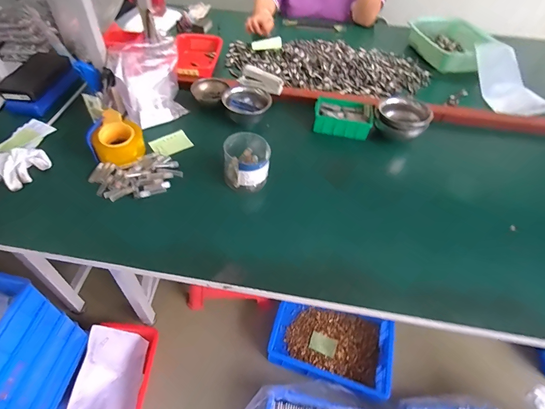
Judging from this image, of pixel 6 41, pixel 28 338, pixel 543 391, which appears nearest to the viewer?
pixel 28 338

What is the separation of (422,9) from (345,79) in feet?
2.785

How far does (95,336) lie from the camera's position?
1.032 metres

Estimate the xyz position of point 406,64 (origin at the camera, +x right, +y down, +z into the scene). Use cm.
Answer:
(42.0, -44.5, 108.3)

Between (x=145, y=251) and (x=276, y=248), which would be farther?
(x=276, y=248)

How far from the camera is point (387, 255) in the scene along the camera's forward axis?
1.100 m

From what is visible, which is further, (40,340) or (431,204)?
(431,204)

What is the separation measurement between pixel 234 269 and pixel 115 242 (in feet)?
1.346

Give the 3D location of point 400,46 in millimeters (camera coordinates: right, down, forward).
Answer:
(466, -582, 1247)

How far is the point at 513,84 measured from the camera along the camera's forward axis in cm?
100.3

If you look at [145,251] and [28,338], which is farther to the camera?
[145,251]

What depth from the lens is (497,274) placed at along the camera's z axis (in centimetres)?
92.1

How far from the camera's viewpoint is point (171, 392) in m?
1.046

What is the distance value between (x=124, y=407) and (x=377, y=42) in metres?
1.531

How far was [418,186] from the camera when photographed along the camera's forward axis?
1.095 meters

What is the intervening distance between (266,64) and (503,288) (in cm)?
90.4

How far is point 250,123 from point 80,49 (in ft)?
1.932

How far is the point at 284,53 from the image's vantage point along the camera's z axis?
1.022 meters

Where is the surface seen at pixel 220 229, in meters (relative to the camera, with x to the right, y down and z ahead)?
(-0.187, 0.087, 1.137)

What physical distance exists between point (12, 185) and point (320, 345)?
1.040m

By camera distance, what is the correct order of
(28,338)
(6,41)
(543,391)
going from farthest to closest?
1. (543,391)
2. (6,41)
3. (28,338)

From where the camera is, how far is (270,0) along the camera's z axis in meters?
1.182

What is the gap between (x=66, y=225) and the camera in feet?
2.642
